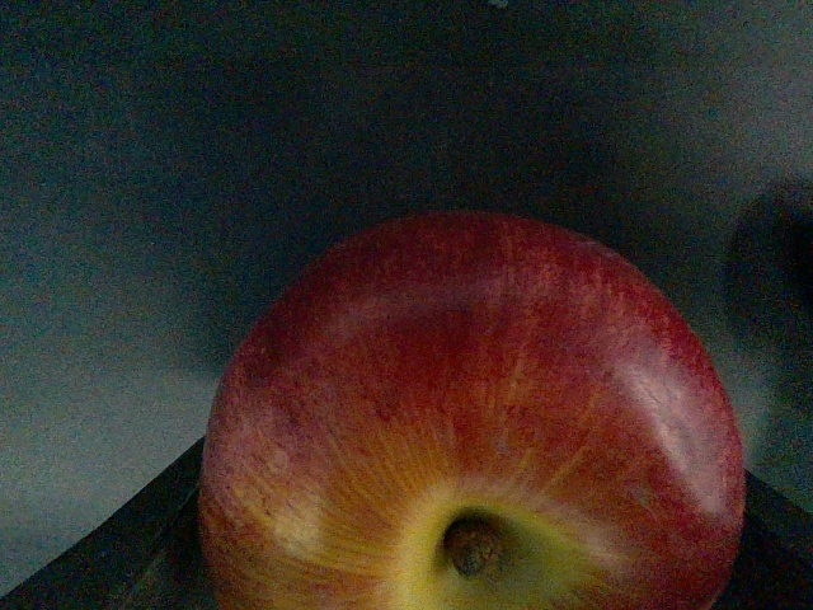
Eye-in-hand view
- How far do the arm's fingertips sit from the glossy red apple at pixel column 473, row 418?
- I estimate 4.6cm.
